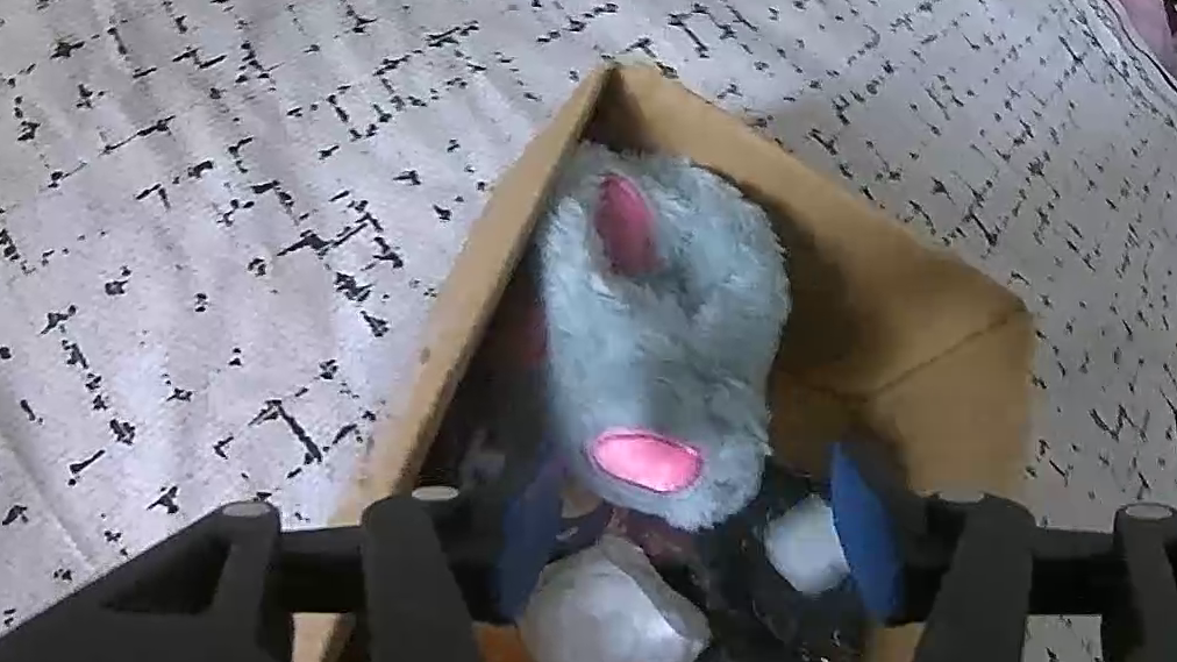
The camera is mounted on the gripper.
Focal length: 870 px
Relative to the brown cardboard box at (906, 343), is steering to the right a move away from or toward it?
toward
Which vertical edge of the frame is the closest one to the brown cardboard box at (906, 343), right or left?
right
